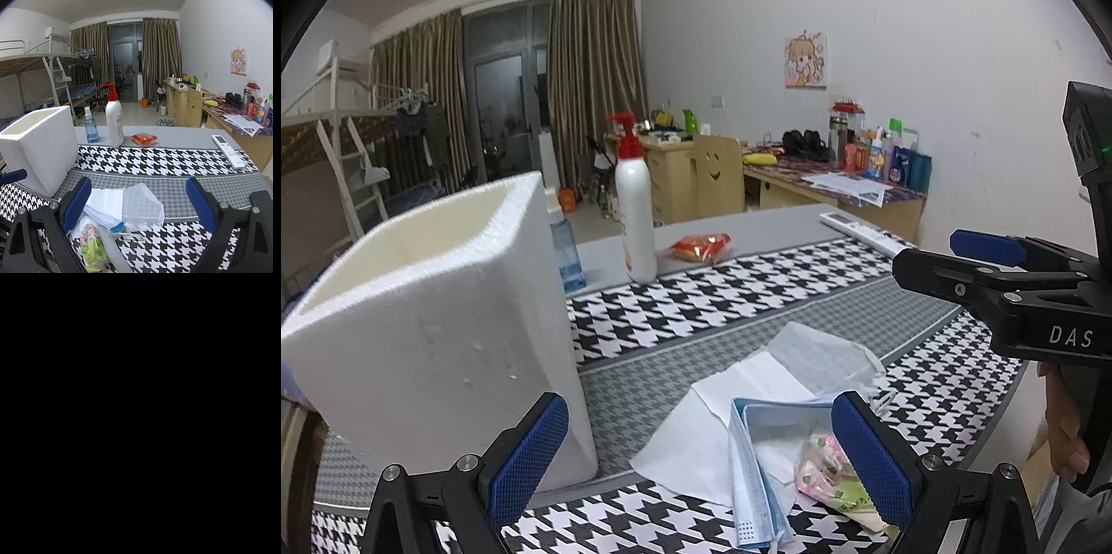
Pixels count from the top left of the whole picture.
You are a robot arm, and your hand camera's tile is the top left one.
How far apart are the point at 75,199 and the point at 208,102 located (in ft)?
3.568

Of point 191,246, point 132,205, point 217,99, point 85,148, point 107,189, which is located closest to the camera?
point 191,246

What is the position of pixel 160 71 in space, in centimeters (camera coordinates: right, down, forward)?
(67.3, -186.0, 332.6)

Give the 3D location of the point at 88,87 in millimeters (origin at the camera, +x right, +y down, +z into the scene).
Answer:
(-1368, -1406, 3302)

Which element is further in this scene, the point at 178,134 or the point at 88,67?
the point at 88,67

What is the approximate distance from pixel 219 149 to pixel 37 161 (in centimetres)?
51.8

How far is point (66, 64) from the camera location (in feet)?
9.129

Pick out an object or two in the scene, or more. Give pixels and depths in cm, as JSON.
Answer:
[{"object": "white foam box", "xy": [39, 151], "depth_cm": 20.0}, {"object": "blue face mask", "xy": [104, 218], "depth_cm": 16.2}, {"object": "white pump bottle", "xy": [114, 124], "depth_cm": 37.3}, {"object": "blue spray bottle", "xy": [91, 125], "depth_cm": 41.9}, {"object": "white remote", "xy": [228, 151], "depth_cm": 33.4}, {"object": "floral packet", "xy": [92, 246], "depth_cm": 12.1}]

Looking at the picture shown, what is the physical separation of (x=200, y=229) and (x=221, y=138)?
360 millimetres

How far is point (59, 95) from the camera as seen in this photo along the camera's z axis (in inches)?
117.10

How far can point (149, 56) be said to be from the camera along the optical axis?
3.138m

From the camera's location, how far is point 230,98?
95.6 cm

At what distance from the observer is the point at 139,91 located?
148.18 inches

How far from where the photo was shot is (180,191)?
249mm

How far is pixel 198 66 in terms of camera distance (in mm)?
2029

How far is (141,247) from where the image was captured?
149mm

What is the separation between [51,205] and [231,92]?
1.721 meters

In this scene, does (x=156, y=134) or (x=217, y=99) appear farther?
(x=217, y=99)
